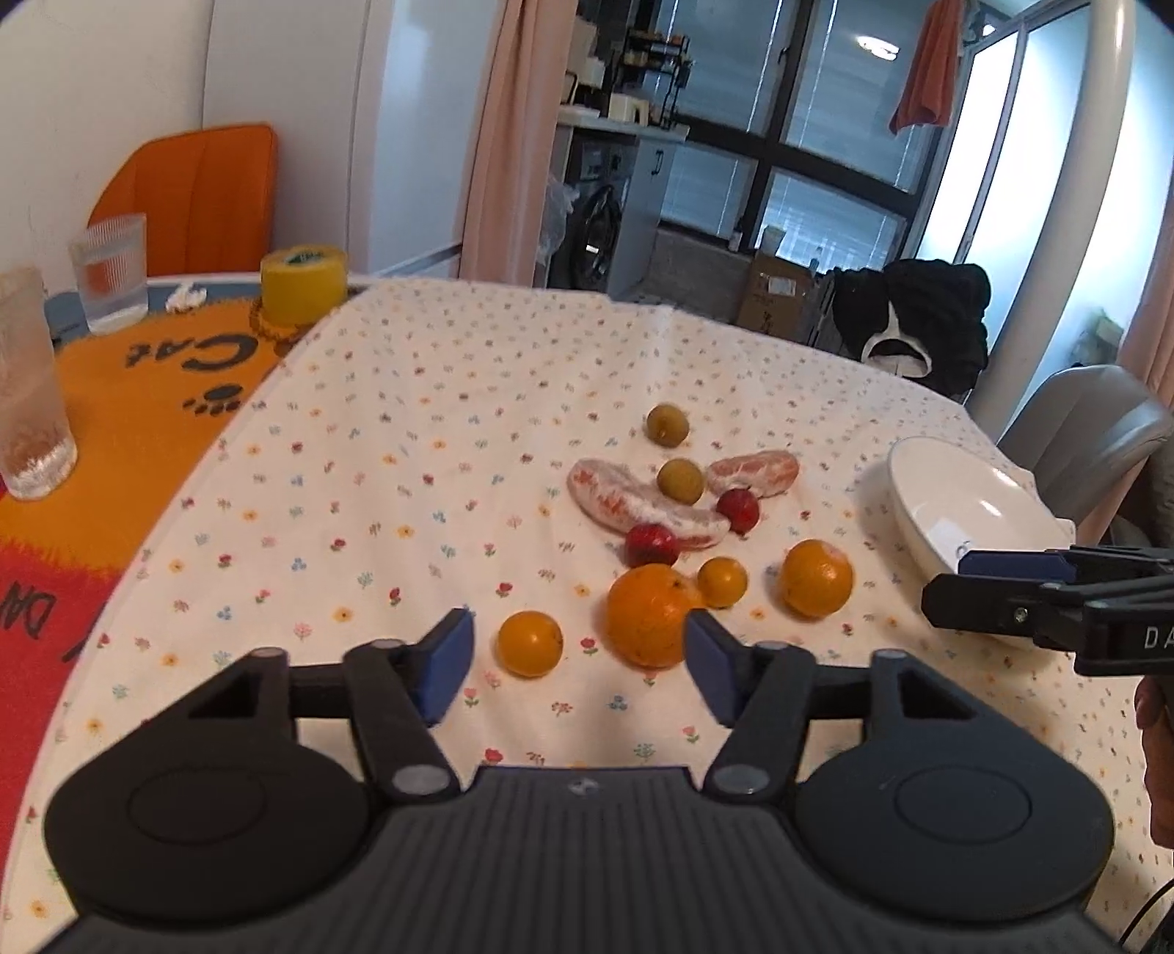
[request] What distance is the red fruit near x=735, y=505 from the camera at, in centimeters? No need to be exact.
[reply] 29 centimeters.
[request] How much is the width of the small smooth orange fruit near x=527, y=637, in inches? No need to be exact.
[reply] 1 inch.
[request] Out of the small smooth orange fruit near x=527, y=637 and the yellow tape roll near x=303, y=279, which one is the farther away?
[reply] The yellow tape roll.
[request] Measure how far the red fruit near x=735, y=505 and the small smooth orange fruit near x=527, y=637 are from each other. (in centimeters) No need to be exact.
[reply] 15 centimeters.
